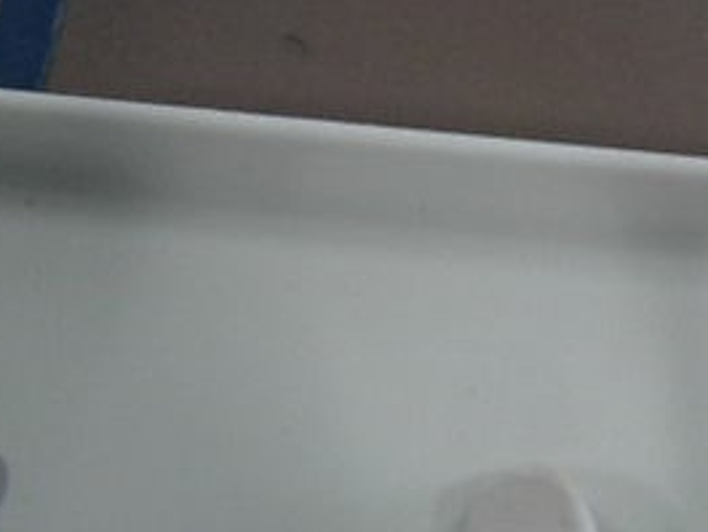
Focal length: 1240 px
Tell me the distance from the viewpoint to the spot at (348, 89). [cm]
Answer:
18.6 cm
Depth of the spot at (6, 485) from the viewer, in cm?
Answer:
17.7 cm
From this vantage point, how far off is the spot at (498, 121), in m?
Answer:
0.182 m
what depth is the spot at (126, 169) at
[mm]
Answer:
181 mm
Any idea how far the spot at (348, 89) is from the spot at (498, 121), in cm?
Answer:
2.3 cm
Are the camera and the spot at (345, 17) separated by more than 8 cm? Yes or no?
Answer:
yes
